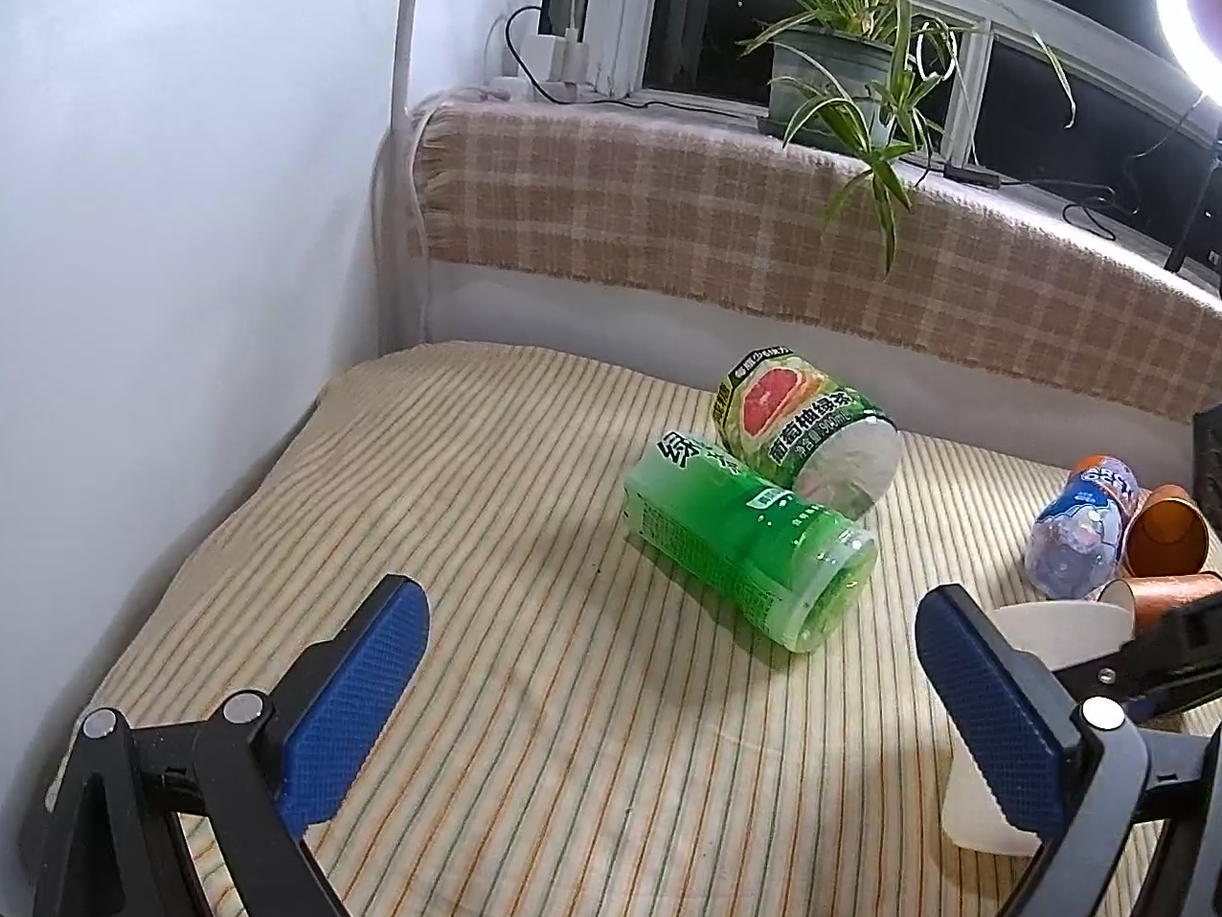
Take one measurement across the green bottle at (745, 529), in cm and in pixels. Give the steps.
True span: about 5.7 cm
Edge pixels: (714, 592), (770, 480)
Apparent span = sqrt((770 - 714)^2 + (592 - 480)^2) = 125 px
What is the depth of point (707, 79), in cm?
103.3
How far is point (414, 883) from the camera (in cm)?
14.1
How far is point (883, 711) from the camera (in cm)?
23.2
